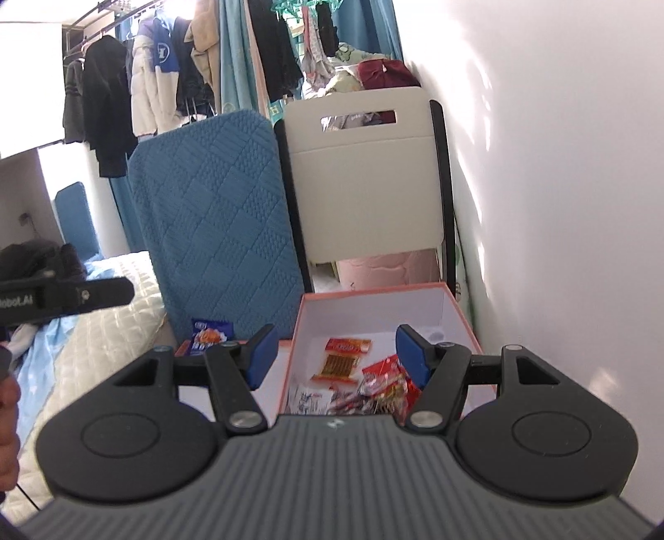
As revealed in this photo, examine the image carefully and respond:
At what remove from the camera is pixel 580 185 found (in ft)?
1.225

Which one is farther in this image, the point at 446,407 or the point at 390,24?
the point at 390,24

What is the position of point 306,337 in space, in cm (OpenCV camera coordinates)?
(-6.3, 15.1, 57.4)

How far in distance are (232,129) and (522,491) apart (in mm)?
570

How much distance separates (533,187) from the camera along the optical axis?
1.721 ft

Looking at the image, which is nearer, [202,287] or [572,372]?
[572,372]

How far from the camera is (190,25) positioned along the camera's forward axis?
946 millimetres

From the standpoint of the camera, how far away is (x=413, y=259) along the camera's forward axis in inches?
46.01

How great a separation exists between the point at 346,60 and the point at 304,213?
1.305 m

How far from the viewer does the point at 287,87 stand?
48.48 inches

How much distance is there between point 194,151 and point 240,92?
0.982 meters

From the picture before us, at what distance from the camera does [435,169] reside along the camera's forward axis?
552 mm

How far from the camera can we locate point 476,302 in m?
1.001

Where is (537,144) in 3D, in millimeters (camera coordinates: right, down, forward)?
(383, -221, 478)

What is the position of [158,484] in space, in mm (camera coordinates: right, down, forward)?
(-30, 37, 34)

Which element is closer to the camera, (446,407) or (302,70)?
(446,407)

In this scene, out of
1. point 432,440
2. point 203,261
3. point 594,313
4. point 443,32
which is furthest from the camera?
point 443,32

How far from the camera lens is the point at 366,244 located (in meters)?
0.619

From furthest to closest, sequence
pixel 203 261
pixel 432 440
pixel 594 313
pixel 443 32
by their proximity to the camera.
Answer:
pixel 443 32, pixel 203 261, pixel 594 313, pixel 432 440

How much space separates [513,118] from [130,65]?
152.9 cm

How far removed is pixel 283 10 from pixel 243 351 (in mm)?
1511

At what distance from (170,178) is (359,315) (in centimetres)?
46.0

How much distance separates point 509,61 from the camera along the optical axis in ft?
1.558
